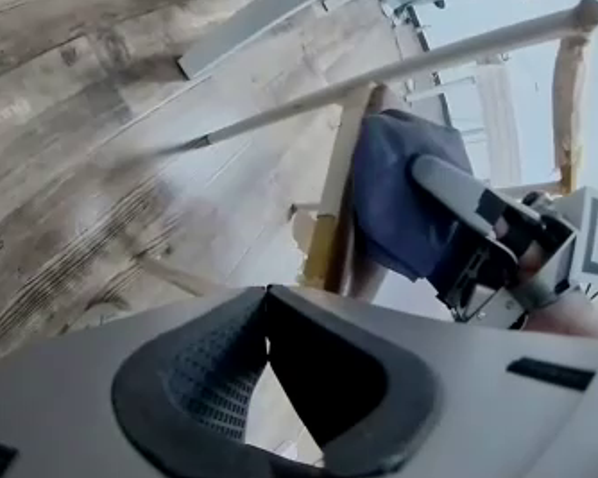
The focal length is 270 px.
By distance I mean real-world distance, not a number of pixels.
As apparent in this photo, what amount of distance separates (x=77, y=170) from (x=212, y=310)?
0.447 metres

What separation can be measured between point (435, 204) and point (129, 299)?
505 mm

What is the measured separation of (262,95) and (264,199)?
296mm

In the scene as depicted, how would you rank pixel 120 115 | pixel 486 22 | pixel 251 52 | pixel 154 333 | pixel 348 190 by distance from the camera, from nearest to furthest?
pixel 154 333
pixel 348 190
pixel 120 115
pixel 251 52
pixel 486 22

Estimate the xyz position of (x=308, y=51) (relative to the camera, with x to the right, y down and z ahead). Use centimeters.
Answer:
(5.4, -68.7, 84.0)

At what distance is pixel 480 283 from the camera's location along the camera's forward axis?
0.209 meters

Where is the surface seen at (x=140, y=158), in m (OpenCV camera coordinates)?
(-0.300, -0.140, 0.441)

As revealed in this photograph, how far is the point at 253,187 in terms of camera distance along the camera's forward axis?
2.207 ft

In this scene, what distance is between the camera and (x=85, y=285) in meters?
0.391

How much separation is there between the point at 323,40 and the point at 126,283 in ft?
3.637

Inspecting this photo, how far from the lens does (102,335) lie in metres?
0.071

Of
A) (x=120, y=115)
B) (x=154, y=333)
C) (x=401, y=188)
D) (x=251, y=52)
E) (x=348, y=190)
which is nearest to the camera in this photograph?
(x=154, y=333)

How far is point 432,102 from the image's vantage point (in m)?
2.724

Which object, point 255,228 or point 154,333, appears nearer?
point 154,333

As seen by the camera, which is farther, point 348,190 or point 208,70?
point 208,70

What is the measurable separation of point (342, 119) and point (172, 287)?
45.1 centimetres

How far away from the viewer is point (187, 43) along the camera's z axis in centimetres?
47.3

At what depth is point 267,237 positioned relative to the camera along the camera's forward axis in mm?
726

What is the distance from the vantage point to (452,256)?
228 millimetres

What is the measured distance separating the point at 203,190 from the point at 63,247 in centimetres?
29.9

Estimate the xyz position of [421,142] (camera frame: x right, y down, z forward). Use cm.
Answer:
(10.3, -7.5, 20.6)

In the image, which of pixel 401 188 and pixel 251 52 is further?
pixel 251 52

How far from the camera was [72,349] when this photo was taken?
0.061 meters
